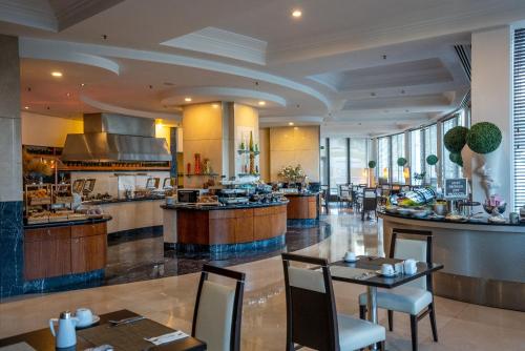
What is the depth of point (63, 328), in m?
2.119
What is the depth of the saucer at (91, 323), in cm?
252.7
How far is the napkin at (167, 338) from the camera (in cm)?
225.8
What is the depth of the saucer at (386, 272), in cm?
343.0
